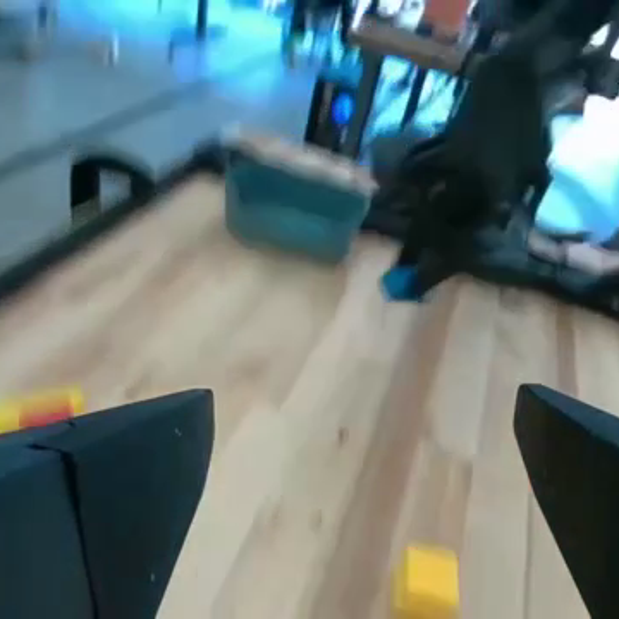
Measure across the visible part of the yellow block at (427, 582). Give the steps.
Real span ≈ 3.5 cm
Endpoints: (396, 582), (458, 582)
Span in pixels = 458 − 396 = 62 px
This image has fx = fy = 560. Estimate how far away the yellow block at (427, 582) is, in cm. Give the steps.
Depth = focal length × real span / span in pixels = 560 × 3.5 / 62 = 31.6 cm
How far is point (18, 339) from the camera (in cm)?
43.2
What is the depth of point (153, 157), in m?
2.623
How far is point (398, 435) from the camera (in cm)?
43.6
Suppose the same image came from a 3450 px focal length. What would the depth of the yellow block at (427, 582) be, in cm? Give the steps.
Depth = focal length × real span / span in pixels = 3450 × 3.5 / 62 = 194.8 cm
